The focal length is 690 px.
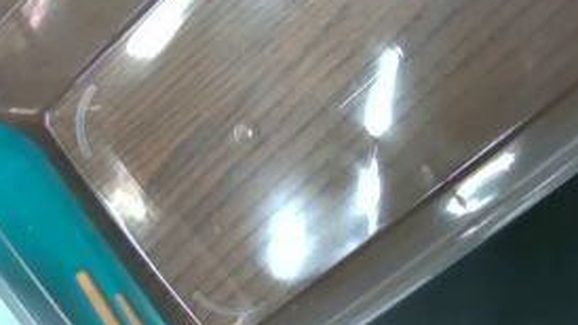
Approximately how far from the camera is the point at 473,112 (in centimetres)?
32.1

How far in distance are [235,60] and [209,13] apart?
0.026 metres

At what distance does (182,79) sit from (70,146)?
0.071m

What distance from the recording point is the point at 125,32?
349mm

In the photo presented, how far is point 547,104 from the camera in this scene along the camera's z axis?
0.315m

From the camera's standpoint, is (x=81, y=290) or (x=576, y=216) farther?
(x=81, y=290)

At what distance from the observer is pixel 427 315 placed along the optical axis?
32.8 centimetres

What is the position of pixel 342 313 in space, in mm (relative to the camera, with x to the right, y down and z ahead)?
(19, 55, 248)

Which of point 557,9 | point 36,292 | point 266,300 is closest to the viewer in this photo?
point 36,292

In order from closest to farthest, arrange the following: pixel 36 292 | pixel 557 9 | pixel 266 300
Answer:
pixel 36 292 < pixel 557 9 < pixel 266 300

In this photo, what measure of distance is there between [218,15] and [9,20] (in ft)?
0.342

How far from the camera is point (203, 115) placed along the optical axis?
13.62 inches

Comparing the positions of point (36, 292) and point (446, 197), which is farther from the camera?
point (446, 197)

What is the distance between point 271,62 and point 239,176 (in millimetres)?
58

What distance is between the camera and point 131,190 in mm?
354

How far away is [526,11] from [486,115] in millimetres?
48

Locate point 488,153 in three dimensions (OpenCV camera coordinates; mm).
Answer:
(91, -4, 321)

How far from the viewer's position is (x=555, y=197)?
316 mm

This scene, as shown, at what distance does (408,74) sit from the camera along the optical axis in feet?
1.072

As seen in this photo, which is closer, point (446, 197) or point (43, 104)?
point (446, 197)

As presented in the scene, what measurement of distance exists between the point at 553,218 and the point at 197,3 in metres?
0.198

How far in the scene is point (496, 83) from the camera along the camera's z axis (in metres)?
0.319

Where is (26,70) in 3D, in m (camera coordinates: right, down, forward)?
(-0.124, -0.043, 0.320)
